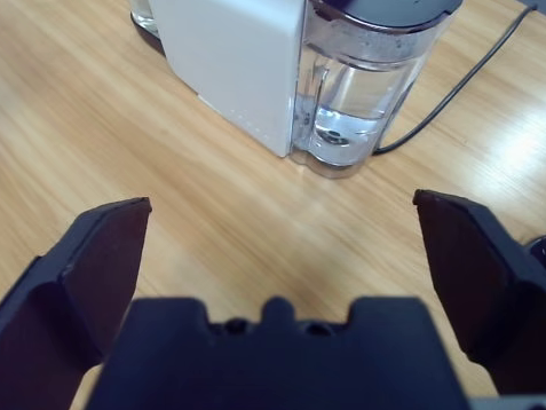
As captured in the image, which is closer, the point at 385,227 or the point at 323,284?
the point at 323,284

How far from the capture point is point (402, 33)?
190 mm

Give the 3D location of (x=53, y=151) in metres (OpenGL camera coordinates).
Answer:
(-0.221, 0.053, -0.345)

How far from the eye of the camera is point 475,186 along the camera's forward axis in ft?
1.109

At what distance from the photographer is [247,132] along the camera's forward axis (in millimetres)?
354

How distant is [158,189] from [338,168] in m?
0.173

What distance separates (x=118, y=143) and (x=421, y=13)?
29.2 cm

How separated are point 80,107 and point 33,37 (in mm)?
138

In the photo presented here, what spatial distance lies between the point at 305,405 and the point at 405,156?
0.345 meters

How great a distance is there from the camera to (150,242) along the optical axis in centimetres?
30.4

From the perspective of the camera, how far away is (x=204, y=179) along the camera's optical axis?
33.5cm

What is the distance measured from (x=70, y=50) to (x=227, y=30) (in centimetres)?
25.5

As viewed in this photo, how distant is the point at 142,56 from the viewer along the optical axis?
40.7cm

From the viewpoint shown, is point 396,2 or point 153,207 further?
point 153,207

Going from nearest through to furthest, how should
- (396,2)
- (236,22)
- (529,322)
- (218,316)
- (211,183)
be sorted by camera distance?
1. (529,322)
2. (396,2)
3. (236,22)
4. (218,316)
5. (211,183)

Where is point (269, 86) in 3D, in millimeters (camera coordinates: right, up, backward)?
(-3, 94, -273)

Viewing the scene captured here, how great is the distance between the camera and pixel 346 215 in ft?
1.052

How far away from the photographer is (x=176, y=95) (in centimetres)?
38.2

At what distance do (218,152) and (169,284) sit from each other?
0.139 metres

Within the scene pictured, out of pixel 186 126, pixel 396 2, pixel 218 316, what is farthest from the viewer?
pixel 186 126

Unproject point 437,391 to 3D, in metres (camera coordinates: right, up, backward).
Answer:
(0.023, -0.026, -0.046)

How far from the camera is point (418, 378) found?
1.87 inches

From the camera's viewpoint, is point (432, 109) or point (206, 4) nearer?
point (206, 4)
